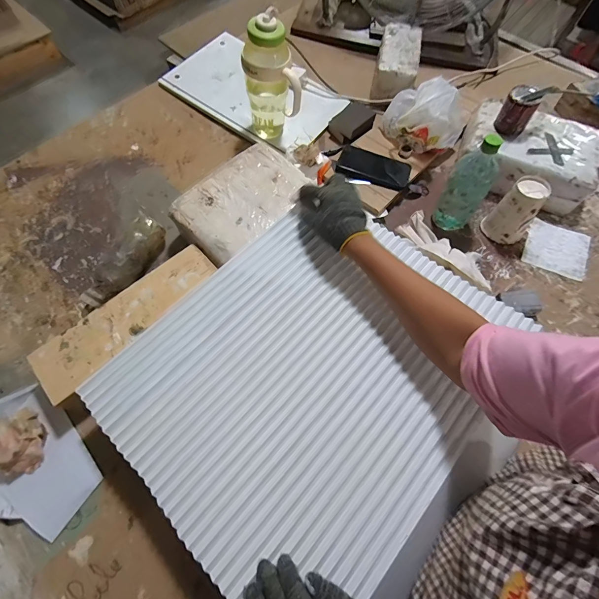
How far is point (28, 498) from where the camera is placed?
503 mm

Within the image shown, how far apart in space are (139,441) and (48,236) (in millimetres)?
534

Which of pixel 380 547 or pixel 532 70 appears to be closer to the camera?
pixel 380 547

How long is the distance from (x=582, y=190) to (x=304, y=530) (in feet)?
2.67

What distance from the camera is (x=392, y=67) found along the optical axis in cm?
82.6

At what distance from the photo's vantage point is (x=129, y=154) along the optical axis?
0.79 metres

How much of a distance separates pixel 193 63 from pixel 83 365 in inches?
33.40

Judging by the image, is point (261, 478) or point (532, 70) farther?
point (532, 70)

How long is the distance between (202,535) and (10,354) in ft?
1.67

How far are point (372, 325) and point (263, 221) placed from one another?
0.942ft

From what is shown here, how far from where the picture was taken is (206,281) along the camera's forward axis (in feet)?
1.93

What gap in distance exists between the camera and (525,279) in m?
0.65

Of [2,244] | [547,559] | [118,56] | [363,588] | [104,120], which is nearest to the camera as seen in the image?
[547,559]

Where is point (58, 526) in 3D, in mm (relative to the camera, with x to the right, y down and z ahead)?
(-369, 348, 488)

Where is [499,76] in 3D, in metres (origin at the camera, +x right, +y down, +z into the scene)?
(0.597, -0.665, 0.951)

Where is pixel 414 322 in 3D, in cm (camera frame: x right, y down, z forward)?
(15.9, 3.2, 44.1)

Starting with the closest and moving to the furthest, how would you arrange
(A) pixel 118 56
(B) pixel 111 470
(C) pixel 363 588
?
(C) pixel 363 588
(B) pixel 111 470
(A) pixel 118 56

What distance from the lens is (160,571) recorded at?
18.42 inches

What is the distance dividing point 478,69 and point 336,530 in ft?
3.97

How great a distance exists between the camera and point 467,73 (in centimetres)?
93.9

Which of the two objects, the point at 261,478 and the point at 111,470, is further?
the point at 111,470

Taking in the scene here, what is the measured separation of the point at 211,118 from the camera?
0.85 m

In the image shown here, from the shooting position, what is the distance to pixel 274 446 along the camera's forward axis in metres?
0.43
